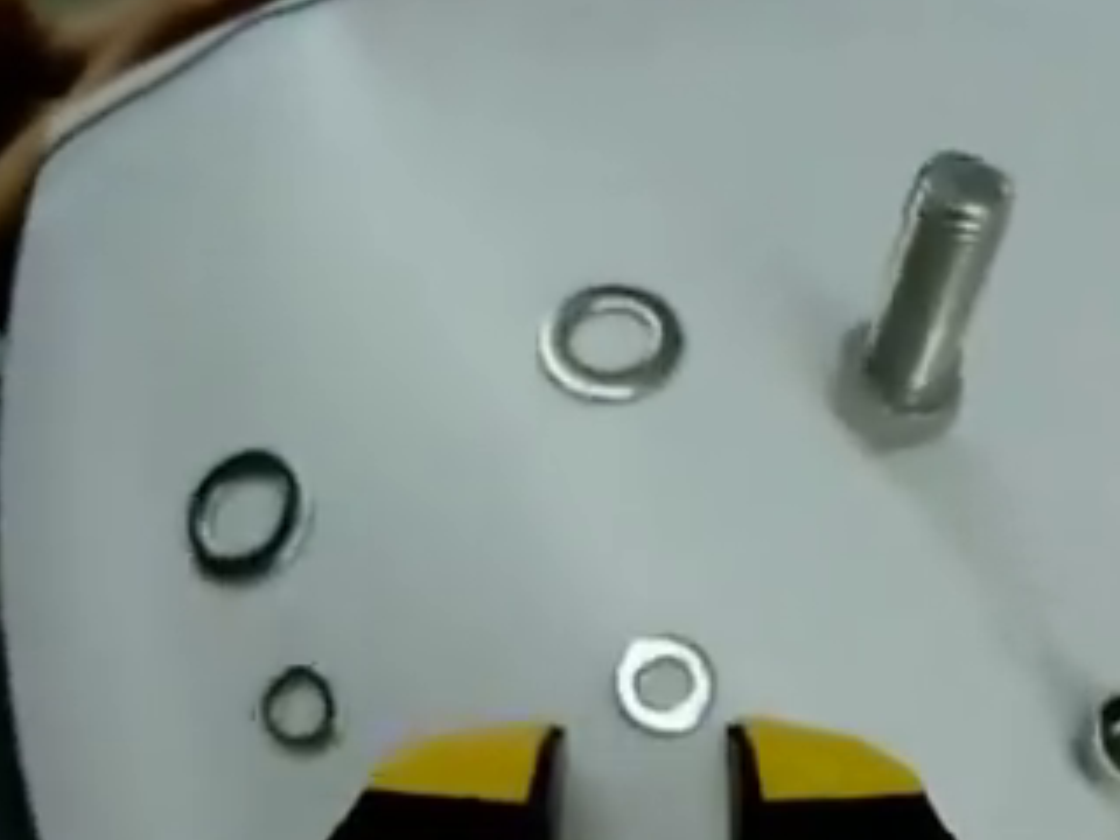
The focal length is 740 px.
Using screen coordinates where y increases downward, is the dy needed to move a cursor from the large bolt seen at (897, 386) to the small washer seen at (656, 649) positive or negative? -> Positive
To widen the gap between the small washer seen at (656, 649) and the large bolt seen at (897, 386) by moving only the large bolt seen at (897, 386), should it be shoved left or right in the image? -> Right
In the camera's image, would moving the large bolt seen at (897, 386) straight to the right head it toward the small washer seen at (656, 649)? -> No
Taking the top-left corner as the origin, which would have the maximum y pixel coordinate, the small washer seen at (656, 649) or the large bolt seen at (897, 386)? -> The small washer
